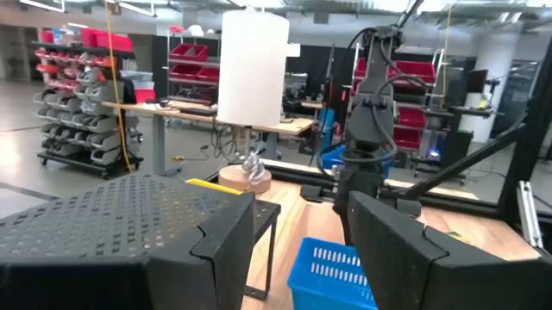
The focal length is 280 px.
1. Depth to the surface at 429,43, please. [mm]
4208 millimetres
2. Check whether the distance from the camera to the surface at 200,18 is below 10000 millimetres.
yes
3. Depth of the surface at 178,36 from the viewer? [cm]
467.4 centimetres
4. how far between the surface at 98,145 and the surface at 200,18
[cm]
305.6 centimetres
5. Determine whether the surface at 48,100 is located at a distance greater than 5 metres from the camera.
no
